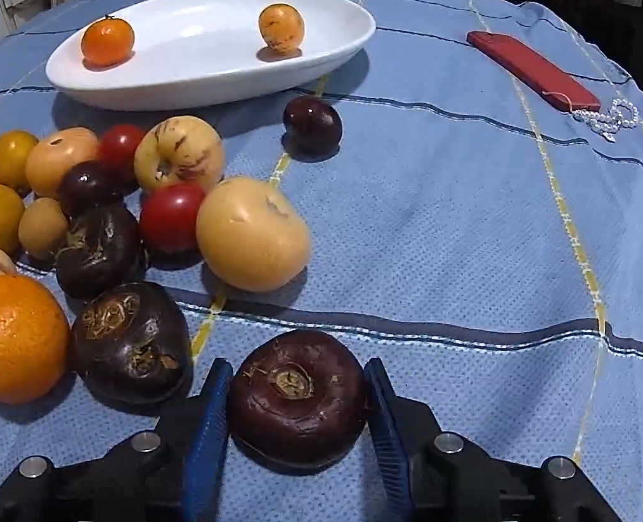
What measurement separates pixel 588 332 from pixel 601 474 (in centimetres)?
5.6

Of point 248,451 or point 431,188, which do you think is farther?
point 431,188

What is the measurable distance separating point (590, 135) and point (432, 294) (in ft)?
0.736

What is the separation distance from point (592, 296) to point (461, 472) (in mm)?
123

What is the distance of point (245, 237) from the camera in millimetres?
122

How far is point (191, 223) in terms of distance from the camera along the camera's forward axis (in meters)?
0.142

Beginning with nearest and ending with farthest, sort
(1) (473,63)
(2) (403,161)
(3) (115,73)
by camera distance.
(2) (403,161) < (3) (115,73) < (1) (473,63)

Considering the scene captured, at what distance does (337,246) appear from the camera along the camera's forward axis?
0.531 ft

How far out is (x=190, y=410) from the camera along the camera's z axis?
8.8cm

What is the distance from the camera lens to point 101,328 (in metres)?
0.110

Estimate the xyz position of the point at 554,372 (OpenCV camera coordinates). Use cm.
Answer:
(8.6, 4.0, 12.1)

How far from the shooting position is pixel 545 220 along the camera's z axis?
0.585ft

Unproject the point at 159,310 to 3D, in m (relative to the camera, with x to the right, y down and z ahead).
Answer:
(-0.051, 0.016, 0.116)

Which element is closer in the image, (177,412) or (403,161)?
(177,412)

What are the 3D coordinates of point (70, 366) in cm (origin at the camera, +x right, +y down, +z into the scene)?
(-8.9, 3.8, 11.5)

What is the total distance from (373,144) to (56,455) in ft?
0.684

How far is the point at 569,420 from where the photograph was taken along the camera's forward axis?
4.37 inches

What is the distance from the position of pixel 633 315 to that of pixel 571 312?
4.7cm

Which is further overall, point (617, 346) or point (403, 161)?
point (403, 161)

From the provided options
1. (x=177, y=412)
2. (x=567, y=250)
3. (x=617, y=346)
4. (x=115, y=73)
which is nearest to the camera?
(x=177, y=412)

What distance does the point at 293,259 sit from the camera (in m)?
0.129

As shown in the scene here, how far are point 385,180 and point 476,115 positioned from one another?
10.8 centimetres

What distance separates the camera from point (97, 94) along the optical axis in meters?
0.177
